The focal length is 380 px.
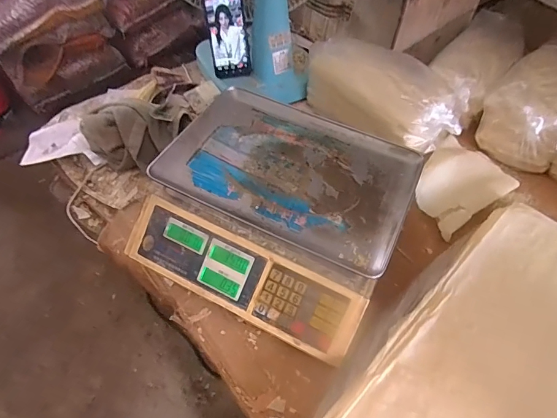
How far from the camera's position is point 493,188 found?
653mm

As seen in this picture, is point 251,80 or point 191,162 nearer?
point 191,162

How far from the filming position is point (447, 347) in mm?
458

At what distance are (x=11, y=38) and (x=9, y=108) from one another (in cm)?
25.3

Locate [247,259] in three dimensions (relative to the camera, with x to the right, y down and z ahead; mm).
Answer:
(-41, 67, 505)

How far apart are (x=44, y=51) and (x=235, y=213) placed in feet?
4.093

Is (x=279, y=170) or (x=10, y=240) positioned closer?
(x=279, y=170)

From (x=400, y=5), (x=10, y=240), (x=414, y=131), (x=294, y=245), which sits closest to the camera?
(x=294, y=245)

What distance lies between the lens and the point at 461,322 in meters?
0.477

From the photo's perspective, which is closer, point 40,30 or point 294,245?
point 294,245

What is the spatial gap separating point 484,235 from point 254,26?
54.9 cm

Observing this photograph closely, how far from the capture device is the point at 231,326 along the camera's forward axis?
512 mm

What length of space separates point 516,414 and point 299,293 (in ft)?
0.907

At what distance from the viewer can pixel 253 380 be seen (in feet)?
1.558

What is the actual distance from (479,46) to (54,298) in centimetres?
116.7

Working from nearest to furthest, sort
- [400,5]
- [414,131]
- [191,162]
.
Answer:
[191,162], [414,131], [400,5]

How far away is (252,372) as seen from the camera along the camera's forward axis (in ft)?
1.572

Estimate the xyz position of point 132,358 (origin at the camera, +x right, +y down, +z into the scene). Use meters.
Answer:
(-0.361, 0.370, 0.934)

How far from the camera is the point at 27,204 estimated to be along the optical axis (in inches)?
44.19

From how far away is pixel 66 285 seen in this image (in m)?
1.029

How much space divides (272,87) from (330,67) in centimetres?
12.4

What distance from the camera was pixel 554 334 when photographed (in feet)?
1.561

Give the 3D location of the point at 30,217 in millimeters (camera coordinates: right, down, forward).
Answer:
(-731, 26, 1120)
